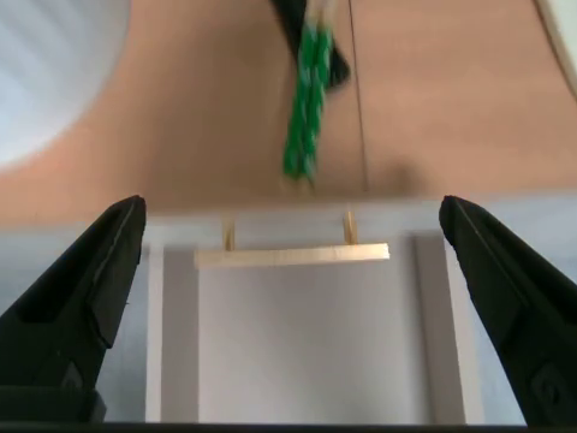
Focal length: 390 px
**Question:** Determine whether pixel x=362, y=172 or pixel x=106, y=65 is closer to the camera. Tell me briefly.
**Answer:** Pixel x=362, y=172, it seems.

**Question:** Report the point-to-point distance between pixel x=180, y=320 and the green-tipped chopsticks @ x=304, y=108. (in centimetres) Tell me briefly.
**Answer:** Looks like 41.4cm.

**Question:** So how far away from us is the green-tipped chopsticks @ x=304, y=108 in this picture? (in centimetres) Tell me briefly.
**Answer:** 17.8cm, roughly.

**Question:** Under 26cm from the camera, pixel x=72, y=110?
**Answer:** Yep.

**Question:** Which has the lower depth value, pixel x=180, y=320 or pixel x=108, y=21? Tell me briefly.
**Answer:** Should be pixel x=108, y=21.

**Question:** What's the range from the camera to pixel x=335, y=373? (in centimetres) Answer in a sentence.
**Answer:** Pixel x=335, y=373 sits about 54.9cm away.

